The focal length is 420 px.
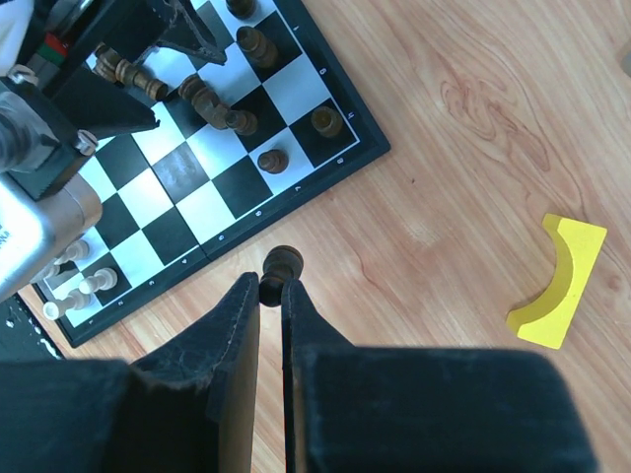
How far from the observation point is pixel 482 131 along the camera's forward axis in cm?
26.6

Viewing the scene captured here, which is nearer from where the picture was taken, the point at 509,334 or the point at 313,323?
the point at 313,323

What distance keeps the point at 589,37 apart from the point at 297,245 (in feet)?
0.70

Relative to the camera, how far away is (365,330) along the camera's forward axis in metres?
0.30

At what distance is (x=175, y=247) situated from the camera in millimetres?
292

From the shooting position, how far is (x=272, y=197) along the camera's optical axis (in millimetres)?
276

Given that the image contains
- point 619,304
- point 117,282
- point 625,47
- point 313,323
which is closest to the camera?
point 313,323

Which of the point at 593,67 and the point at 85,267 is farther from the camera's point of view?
the point at 85,267

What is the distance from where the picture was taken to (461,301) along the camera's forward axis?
0.28 metres

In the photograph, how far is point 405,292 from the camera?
11.41 inches

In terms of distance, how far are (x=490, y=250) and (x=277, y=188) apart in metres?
0.14

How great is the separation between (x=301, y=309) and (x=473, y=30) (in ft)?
0.75

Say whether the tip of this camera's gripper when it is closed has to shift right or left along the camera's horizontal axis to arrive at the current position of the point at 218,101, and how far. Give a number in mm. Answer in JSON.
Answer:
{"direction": "left", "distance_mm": 46}

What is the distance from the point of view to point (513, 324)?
0.888 ft

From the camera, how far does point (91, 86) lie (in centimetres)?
20.8

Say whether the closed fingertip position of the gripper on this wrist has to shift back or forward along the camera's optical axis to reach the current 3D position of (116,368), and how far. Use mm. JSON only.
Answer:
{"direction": "back", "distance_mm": 110}

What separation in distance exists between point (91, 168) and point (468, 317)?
28.1 centimetres

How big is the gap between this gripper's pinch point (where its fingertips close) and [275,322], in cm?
16.6

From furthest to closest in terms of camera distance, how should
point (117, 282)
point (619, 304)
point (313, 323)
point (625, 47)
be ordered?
point (117, 282), point (619, 304), point (625, 47), point (313, 323)

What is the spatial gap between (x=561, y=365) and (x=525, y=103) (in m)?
0.17

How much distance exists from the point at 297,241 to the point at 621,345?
214mm

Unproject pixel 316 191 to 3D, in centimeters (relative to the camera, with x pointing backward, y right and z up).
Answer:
(-27.2, 0.0, 2.9)

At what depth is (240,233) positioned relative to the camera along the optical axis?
28.3cm

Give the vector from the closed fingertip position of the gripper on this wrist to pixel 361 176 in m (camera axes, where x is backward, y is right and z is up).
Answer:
(-0.133, 0.045, 0.056)

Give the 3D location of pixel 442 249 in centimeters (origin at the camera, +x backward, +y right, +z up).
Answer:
(-28.1, 8.2, -0.9)

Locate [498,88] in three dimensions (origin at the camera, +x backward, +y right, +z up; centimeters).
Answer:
(-26.1, 11.0, 9.0)
